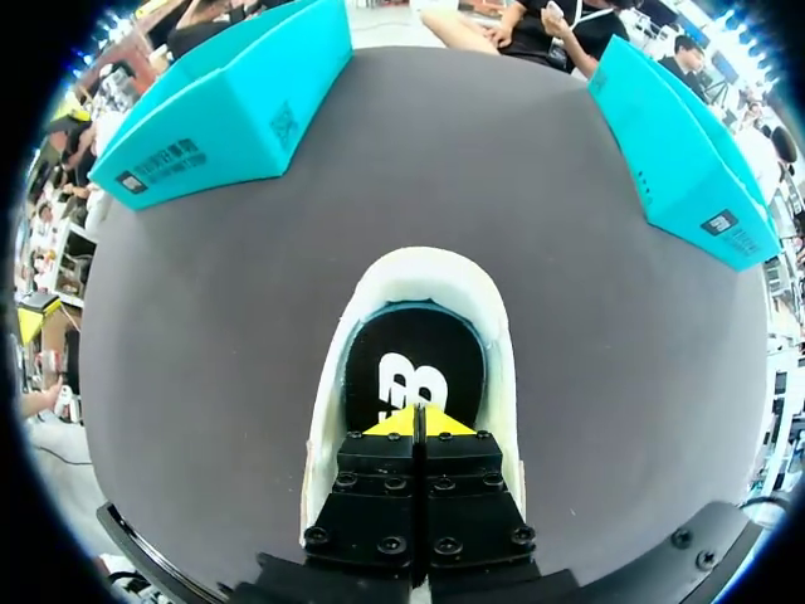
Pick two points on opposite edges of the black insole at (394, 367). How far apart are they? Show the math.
Physical size ≈ 5.7 cm
Opposite edges: (345, 370), (483, 364)
Size in the image = √((483 − 345)² + (370 − 364)²) = 138 px
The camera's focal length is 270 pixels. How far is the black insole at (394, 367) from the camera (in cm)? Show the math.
Depth = focal length × physical size ÷ size in the image = 270 × 5.7 ÷ 138 = 11.2 cm
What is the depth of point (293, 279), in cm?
19.9
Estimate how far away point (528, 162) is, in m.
0.225
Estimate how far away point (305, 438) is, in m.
0.175
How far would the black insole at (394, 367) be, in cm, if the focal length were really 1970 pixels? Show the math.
Depth = focal length × physical size ÷ size in the image = 1970 × 5.7 ÷ 138 = 81.4 cm
